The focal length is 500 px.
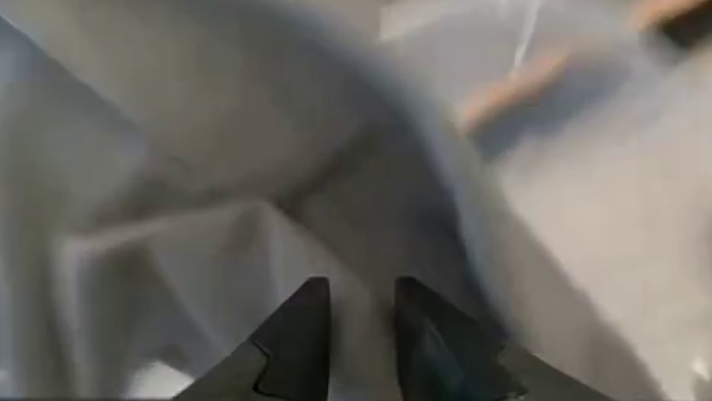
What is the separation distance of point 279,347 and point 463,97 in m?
0.246

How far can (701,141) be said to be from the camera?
0.900 feet

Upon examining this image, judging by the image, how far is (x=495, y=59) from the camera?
0.302 metres

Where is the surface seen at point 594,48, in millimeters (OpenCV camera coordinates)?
(135, -86, 297)

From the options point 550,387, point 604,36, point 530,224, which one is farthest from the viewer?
point 604,36

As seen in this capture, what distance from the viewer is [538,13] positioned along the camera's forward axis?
0.311 m

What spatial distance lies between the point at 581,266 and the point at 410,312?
19.1cm

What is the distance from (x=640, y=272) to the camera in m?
0.247

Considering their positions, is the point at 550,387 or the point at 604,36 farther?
the point at 604,36

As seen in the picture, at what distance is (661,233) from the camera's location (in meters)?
0.254

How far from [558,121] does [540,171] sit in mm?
34

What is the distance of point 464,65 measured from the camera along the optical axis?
0.995 feet

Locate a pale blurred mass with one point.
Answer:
(179, 117)

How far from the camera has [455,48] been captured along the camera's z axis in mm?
309

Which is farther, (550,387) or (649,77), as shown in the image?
(649,77)

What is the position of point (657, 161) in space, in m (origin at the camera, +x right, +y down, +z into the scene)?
(0.156, -0.020, 0.271)

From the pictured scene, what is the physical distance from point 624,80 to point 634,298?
12.7cm

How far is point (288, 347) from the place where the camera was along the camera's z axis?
71mm
